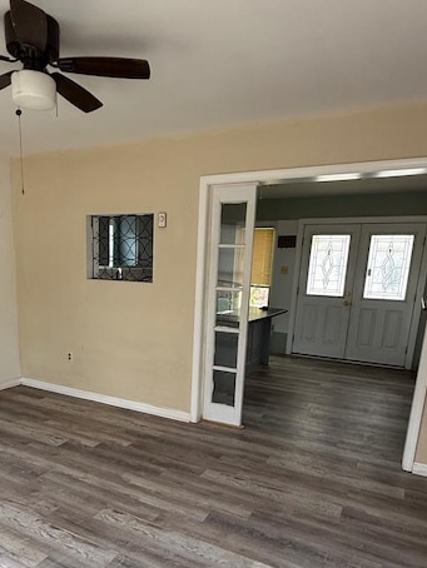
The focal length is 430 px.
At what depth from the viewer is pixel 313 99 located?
10.4 feet

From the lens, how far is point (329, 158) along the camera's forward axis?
3.42m

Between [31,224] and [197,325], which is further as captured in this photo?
[31,224]

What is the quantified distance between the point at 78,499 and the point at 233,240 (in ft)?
8.02

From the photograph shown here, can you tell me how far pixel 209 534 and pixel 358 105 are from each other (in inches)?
115

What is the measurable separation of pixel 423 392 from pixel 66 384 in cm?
340

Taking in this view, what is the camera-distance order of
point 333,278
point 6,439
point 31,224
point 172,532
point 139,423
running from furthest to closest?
point 333,278, point 31,224, point 139,423, point 6,439, point 172,532

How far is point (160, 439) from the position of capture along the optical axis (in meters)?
3.41

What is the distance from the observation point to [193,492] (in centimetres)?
260

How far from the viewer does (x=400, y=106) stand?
3.25 meters

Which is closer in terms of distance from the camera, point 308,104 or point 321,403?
point 308,104

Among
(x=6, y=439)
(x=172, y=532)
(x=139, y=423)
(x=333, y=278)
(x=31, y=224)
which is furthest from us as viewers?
(x=333, y=278)

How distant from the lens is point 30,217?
15.1 ft

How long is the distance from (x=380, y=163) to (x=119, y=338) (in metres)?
2.60

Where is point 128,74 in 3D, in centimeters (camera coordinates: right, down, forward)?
(-40, -91, 214)

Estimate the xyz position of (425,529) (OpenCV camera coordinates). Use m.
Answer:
(1.22, 1.44, 2.40)

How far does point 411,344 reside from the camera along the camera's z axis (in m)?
6.48

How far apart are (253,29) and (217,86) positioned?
0.67 meters

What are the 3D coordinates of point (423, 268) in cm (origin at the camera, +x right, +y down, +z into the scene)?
(290, -12, 655)

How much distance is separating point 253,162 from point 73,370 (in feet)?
8.88

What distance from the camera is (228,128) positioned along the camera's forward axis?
3743mm

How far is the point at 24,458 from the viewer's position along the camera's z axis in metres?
2.85

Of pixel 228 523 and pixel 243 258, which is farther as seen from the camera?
pixel 243 258
